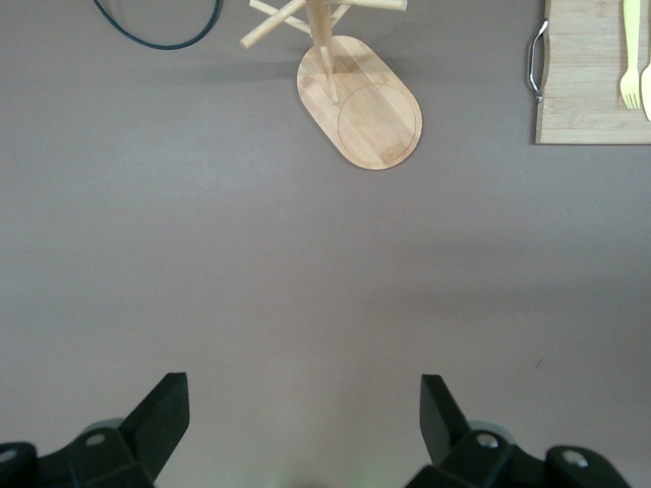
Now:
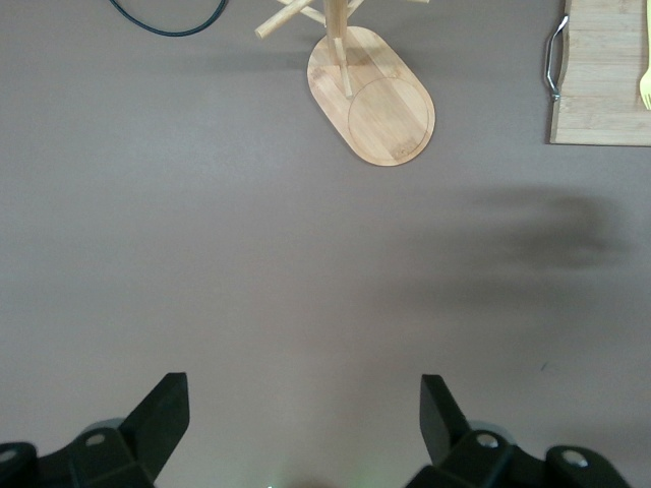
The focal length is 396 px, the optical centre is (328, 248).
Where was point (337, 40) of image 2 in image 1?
[322, 48]
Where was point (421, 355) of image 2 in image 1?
[416, 355]
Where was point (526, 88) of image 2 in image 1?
[510, 91]
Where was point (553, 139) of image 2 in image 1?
[539, 140]
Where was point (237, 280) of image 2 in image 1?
[233, 284]
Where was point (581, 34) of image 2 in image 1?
[561, 37]
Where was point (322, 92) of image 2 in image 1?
[312, 99]
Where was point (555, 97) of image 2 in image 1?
[539, 98]
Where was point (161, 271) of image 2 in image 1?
[158, 278]
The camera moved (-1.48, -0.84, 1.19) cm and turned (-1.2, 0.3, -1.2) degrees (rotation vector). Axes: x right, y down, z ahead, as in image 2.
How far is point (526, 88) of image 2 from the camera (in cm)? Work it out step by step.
In image 1: (510, 91)
Lens distortion: small
Without the rotation = (510, 91) rotated by (1.2, -0.3, 1.2) degrees = (512, 86)
Shift in x = 512 - 526 = -14 px
Pixels from centre = 512 - 328 = 184 px
Depth = (focal length * move right - pixels from centre * move ahead) / shift = (396 * (-1.48) - 184 * 1.19) / (-14) = (-586.08 - 218.96) / (-14) = -805.04 / (-14) = 57.5 cm
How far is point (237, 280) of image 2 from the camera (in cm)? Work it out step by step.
In image 1: (233, 284)
Lens distortion: small
Without the rotation = (233, 284) rotated by (1.2, -0.3, 1.2) degrees = (230, 274)
Shift in x = 230 - 237 = -7 px, too small to triangulate
Estimated depth ≈ 64.0 cm
